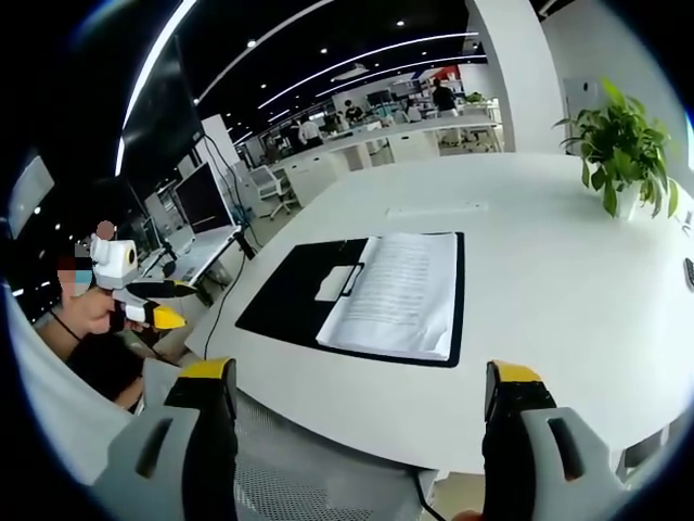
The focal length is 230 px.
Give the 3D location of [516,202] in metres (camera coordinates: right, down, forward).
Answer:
(0.439, -0.173, 0.499)

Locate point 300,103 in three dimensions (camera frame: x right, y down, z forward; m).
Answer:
(-1.352, -3.948, 4.454)

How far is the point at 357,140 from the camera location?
261.3 centimetres

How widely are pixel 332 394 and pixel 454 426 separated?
0.568 ft

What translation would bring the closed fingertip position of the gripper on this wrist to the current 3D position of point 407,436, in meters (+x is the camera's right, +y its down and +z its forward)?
(0.056, 0.140, 0.085)

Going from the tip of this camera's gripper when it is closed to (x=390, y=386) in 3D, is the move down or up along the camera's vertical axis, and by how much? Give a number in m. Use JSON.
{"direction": "down", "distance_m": 0.100}

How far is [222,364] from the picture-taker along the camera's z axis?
85 mm

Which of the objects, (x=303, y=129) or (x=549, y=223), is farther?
(x=303, y=129)

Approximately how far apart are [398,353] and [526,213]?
1.546 feet

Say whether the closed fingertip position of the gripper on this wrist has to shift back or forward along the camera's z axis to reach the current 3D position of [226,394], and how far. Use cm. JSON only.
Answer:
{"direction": "back", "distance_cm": 5.5}

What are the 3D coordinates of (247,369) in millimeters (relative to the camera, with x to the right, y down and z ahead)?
(-207, 198, 369)

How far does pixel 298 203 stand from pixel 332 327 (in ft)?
11.010

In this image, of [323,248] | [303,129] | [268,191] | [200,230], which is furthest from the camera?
[303,129]

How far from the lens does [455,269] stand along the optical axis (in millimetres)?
393

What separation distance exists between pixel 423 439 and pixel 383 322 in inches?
7.36

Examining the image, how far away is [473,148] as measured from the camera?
3.443m

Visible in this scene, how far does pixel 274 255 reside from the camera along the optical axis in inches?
27.83

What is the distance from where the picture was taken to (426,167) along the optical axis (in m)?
0.920

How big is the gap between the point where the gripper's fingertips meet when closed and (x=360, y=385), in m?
0.194

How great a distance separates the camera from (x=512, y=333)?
0.851ft

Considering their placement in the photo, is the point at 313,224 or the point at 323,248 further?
the point at 313,224

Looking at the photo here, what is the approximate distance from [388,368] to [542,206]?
56.1 cm

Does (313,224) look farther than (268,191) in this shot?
No

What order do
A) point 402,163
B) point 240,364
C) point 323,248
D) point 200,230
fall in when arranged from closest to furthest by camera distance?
point 240,364
point 323,248
point 200,230
point 402,163

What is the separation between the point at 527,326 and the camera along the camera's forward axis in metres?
0.256

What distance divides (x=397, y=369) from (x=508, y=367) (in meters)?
0.233

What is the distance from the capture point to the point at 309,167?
2676 mm
